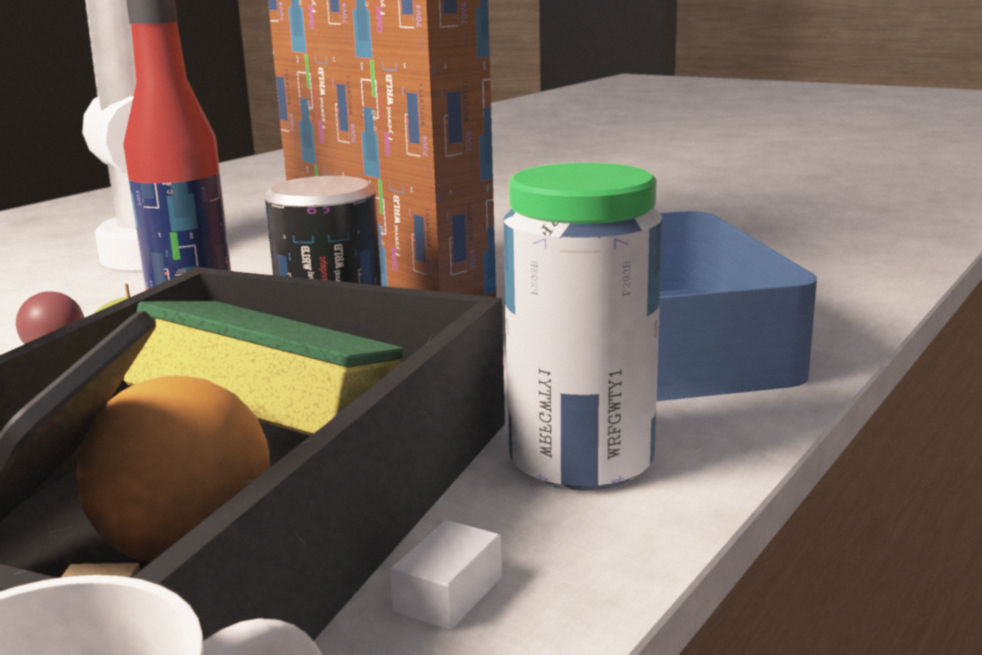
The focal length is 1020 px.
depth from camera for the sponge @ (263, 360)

465 mm

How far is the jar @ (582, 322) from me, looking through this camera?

467 mm

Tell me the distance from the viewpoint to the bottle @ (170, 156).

660 mm

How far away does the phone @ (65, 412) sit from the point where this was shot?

348 mm

